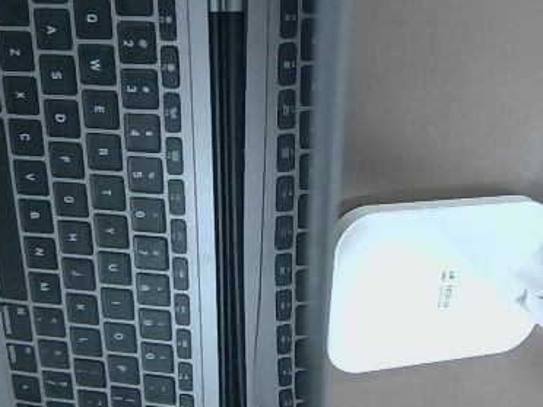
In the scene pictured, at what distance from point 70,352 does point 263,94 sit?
0.566 feet

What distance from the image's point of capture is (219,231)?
1.002ft

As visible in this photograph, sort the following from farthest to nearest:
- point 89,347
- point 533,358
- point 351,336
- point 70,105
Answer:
point 533,358 > point 351,336 > point 89,347 > point 70,105

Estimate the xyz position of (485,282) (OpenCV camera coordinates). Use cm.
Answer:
(15.1, 5.6, 48.8)

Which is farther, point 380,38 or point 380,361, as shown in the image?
point 380,361

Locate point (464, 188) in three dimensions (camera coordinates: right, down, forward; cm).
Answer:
(13.1, -1.0, 46.9)

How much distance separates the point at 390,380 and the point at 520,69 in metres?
0.237

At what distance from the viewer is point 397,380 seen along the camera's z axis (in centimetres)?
50.6

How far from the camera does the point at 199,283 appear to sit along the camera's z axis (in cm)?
31.9

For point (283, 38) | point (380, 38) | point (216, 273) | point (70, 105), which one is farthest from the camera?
point (380, 38)

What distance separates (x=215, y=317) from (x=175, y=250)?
39 millimetres

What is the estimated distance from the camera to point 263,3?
265 millimetres

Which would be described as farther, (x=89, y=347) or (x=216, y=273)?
(x=89, y=347)

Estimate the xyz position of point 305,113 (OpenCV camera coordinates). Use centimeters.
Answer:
(1.4, -3.8, 28.5)

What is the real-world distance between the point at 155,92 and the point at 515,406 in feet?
1.380

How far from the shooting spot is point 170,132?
11.52 inches

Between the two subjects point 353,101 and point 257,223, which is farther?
point 353,101

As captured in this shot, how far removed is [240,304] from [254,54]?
0.117m

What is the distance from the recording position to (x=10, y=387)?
362 mm

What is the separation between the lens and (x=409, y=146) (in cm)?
44.4

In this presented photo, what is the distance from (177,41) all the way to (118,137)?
0.051m

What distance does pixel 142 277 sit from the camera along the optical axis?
0.323m

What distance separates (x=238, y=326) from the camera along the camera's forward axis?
32.3 centimetres
